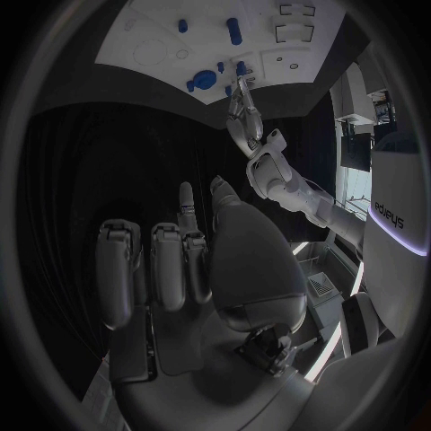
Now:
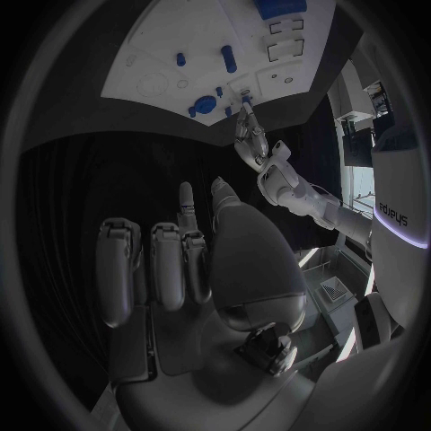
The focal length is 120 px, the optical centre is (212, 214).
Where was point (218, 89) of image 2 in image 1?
[220, 64]
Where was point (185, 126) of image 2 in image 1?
[182, 102]
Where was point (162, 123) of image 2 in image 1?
[157, 96]
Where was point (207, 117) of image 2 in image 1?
[206, 93]
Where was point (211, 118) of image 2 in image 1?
[210, 96]
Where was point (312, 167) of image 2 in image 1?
[308, 162]
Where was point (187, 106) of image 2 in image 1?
[185, 79]
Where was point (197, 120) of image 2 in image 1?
[194, 96]
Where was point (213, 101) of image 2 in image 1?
[213, 77]
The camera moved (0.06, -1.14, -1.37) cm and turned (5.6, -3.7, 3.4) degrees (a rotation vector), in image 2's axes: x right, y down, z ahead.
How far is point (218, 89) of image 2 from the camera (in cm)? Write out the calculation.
Match in image 1: (220, 64)
Lens distortion: too large to triangulate
Depth by eye ≈ 22.8 cm
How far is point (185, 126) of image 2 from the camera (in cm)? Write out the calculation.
Match in image 1: (182, 102)
Lens distortion: too large to triangulate
Depth by eye ≈ 39.0 cm
